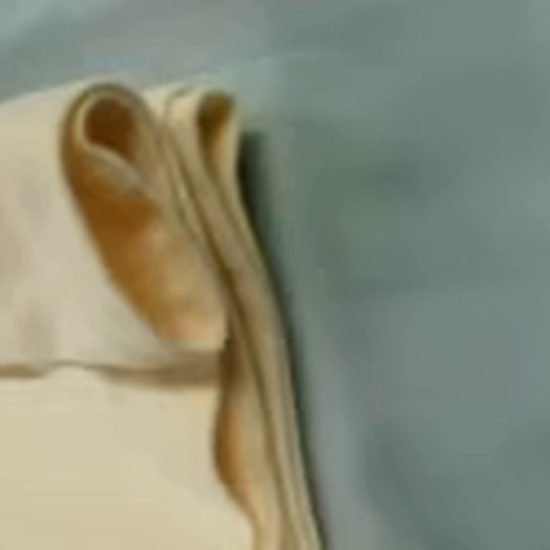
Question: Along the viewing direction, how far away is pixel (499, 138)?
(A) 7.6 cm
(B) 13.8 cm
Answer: B

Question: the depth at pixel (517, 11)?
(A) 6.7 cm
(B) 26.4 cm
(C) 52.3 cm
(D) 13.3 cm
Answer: D

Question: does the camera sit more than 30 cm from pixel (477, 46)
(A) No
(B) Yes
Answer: A

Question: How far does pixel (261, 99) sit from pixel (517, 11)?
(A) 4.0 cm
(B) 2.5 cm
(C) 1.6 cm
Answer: A

